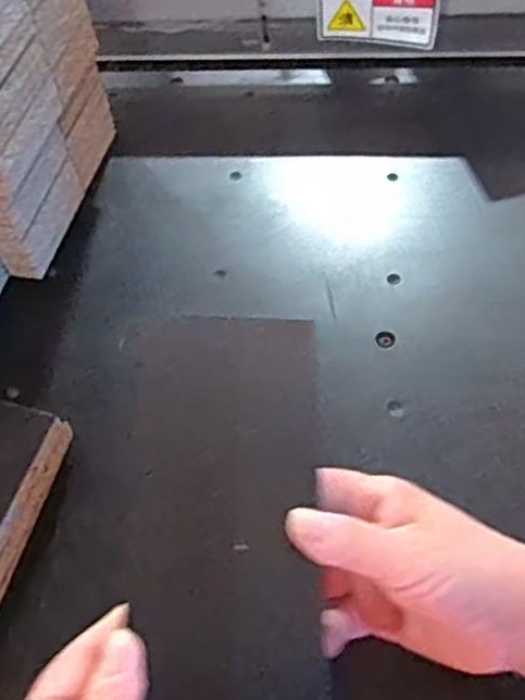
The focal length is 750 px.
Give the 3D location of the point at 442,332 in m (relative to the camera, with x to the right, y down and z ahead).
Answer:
(0.125, -0.014, 0.518)

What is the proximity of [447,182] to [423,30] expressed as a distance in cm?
13.7

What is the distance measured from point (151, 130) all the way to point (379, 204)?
0.262 m

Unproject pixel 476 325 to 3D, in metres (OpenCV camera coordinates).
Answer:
(0.147, -0.018, 0.516)

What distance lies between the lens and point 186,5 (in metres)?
0.632

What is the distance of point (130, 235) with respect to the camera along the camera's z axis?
595mm

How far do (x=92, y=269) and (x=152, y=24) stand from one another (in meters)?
0.241

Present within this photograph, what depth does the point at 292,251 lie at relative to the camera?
1.866ft

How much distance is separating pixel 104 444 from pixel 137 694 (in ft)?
0.652

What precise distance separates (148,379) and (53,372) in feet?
0.221

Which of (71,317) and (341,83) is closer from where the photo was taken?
(71,317)

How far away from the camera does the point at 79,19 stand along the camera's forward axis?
54.5cm

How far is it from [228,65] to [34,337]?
0.314 meters

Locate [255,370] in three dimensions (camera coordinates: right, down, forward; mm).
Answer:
(-5, 12, 520)

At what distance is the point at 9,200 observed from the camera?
48.5cm

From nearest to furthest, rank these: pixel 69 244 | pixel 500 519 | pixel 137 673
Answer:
1. pixel 137 673
2. pixel 500 519
3. pixel 69 244

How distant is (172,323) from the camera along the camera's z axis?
0.550m

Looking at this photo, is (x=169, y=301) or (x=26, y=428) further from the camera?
(x=169, y=301)

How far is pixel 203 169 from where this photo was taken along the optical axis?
62.2 centimetres

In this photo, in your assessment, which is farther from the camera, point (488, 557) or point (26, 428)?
point (26, 428)

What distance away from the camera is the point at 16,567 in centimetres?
45.3

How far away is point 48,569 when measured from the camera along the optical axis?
46.0 cm

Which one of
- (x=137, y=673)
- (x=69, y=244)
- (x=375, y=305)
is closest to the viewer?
(x=137, y=673)
